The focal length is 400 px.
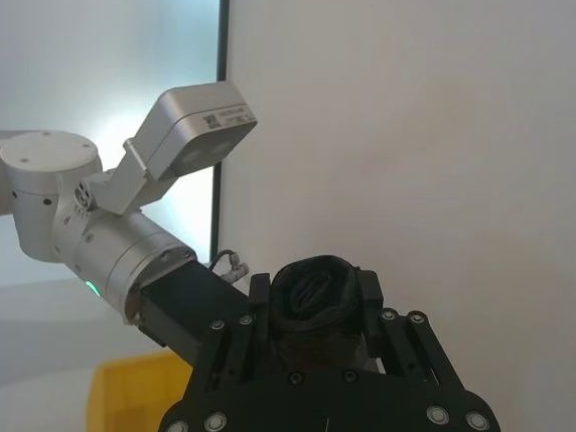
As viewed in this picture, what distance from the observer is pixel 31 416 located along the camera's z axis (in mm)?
488

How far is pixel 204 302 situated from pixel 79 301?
538 mm

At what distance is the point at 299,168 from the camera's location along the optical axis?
567 mm

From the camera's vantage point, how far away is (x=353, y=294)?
0.161 meters

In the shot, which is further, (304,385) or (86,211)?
(86,211)

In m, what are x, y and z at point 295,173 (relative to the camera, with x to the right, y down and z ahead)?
(0.011, -0.062, 0.578)

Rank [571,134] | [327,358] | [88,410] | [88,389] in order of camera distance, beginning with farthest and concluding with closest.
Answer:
[88,389] → [88,410] → [571,134] → [327,358]

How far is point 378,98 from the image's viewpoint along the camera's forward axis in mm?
407

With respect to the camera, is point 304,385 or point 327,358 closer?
point 304,385

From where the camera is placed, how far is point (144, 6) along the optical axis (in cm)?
73.1

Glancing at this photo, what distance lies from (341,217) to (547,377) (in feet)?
0.870

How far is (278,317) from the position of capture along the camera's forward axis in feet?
0.515

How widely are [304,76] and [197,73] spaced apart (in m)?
0.356

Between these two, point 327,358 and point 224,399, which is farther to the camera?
point 327,358

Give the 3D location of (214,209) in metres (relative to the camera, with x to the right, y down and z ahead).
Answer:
(-0.173, -0.014, 0.947)

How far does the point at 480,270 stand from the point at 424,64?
7.30 inches

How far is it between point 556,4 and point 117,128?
0.754 m

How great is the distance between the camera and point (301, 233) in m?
0.578

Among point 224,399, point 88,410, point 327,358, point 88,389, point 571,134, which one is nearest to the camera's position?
point 224,399

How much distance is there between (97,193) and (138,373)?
0.975ft

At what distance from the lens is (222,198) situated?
2.982 feet

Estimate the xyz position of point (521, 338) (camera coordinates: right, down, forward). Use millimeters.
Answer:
(170, 90, 283)

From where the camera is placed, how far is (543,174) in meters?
0.262
